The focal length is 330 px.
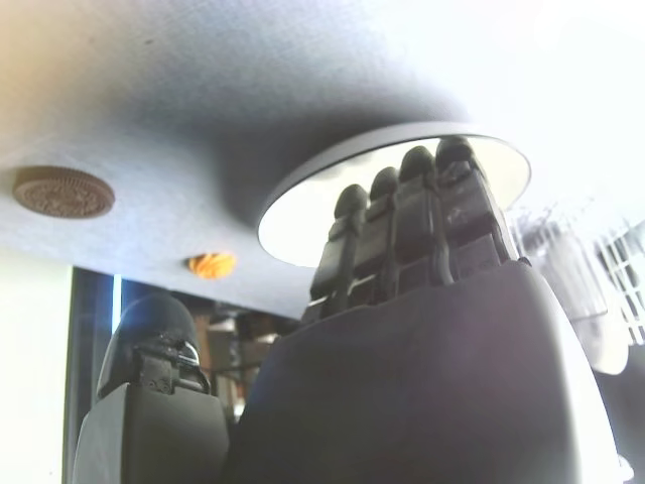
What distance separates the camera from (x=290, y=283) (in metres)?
0.464

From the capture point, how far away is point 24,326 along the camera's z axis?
43.7 cm

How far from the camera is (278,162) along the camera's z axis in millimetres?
200

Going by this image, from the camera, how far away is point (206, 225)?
256 millimetres

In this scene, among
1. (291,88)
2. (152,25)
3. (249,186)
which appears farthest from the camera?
(249,186)

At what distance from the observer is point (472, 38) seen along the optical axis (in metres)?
0.147

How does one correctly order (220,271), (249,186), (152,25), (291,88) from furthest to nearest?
(220,271) > (249,186) > (291,88) > (152,25)

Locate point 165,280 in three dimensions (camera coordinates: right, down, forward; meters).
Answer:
(-0.191, 0.025, 0.353)

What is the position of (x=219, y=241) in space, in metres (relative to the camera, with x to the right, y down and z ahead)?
(-0.109, -0.014, 0.288)

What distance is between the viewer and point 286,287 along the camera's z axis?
0.479 metres

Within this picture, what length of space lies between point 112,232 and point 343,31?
211 mm

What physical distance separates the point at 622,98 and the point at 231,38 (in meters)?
0.237

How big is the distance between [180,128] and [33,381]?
0.475 m

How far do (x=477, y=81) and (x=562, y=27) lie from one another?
0.041m

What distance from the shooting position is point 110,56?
120mm

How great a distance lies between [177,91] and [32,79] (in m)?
0.051

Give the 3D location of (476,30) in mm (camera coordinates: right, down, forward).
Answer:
(57, -99, 143)

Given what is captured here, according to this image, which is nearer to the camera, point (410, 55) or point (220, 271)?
point (410, 55)

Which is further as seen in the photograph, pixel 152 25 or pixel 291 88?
pixel 291 88

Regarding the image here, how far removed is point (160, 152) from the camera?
17.3 cm

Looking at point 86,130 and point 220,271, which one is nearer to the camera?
point 86,130

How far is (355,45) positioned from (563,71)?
0.395 feet

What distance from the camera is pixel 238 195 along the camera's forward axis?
224mm
